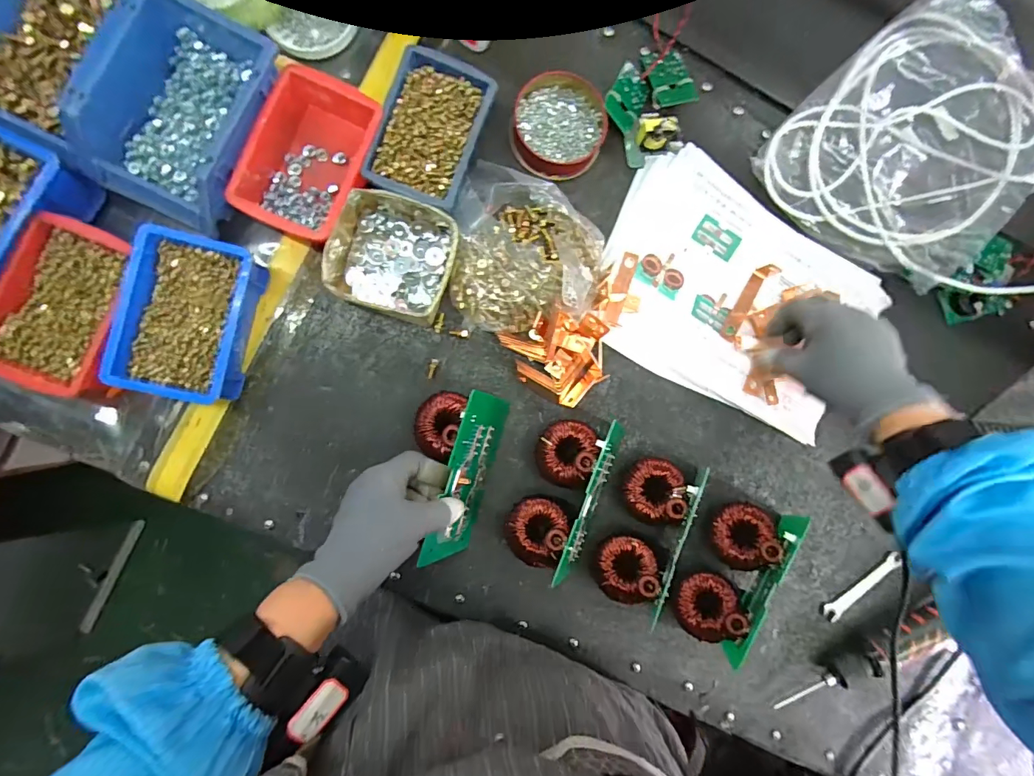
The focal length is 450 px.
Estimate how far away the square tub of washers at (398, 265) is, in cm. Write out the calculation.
Edges: (329, 236), (451, 276)
Actual size ≈ 13.0 cm
Apparent size = √((451 − 329)² + (276 − 236)²) = 128 px
Distance from the camera = focal length × actual size ÷ apparent size = 450 × 13.0 ÷ 128 = 45.7 cm
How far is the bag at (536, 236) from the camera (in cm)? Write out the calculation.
Edges: (497, 164), (497, 333)
Actual size ≈ 17.8 cm
Apparent size = 333 − 164 = 169 px
Distance from the camera = focal length × actual size ÷ apparent size = 450 × 17.8 ÷ 169 = 47.4 cm
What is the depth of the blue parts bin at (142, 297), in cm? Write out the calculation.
Edges: (204, 236), (164, 397)
Actual size ≈ 15.9 cm
Apparent size = √((204 − 164)² + (397 − 236)²) = 166 px
Distance from the camera = focal length × actual size ÷ apparent size = 450 × 15.9 ÷ 166 = 43.1 cm
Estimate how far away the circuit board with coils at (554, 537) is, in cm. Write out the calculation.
Edges: (617, 421), (527, 563)
Actual size ≈ 17.2 cm
Apparent size = √((617 − 527)² + (563 − 421)²) = 168 px
Distance from the camera = focal length × actual size ÷ apparent size = 450 × 17.2 ÷ 168 = 46.1 cm
